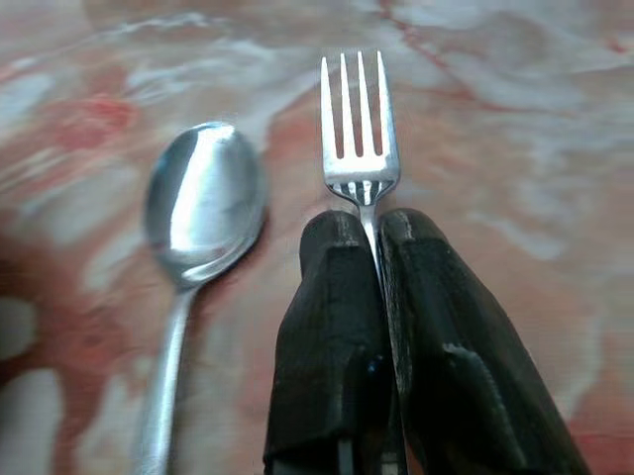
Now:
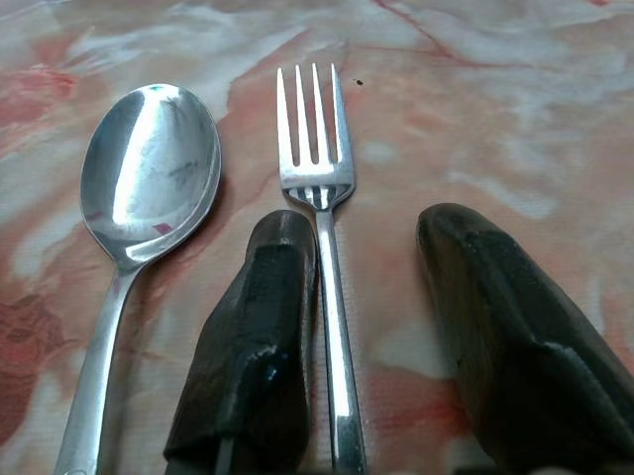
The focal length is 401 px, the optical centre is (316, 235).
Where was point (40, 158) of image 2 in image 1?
[103, 182]
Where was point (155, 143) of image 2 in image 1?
[208, 177]
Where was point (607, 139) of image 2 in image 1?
[616, 186]
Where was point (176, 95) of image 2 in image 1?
[228, 136]
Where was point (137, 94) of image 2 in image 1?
[193, 132]
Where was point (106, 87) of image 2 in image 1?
[159, 117]
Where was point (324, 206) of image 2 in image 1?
moved
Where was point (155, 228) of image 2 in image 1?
[209, 251]
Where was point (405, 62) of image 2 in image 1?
[431, 104]
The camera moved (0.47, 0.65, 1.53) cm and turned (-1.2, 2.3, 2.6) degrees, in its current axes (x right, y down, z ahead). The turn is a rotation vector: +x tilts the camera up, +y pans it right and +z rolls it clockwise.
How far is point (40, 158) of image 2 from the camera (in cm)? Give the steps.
In image 1: (103, 182)
Lens distortion: small
Corrected for the turn = (103, 182) rotated by (1.2, -2.3, -2.6) degrees = (79, 182)
Shift in x = 79 - 40 = 39 px
Pixels from centre = 79 - 316 = -237 px
Depth = (focal length * move right - pixels from centre * move ahead) / shift = (401 * 0.47 - (-237) * 1.53) / 39 = (188.47 - (-362.61)) / 39 = 551.08 / 39 = 14.1 cm
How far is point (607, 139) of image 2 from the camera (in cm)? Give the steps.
In image 1: (616, 186)
Lens distortion: small
Corrected for the turn = (616, 186) rotated by (1.2, -2.3, -2.6) degrees = (590, 166)
Shift in y = 166 - 139 = 27 px
Pixels from centre = 166 - 235 = -69 px
Depth = (focal length * move down - pixels from centre * move ahead) / shift = (401 * 0.65 - (-69) * 1.53) / 27 = (260.65 - (-105.57)) / 27 = 366.22 / 27 = 13.6 cm
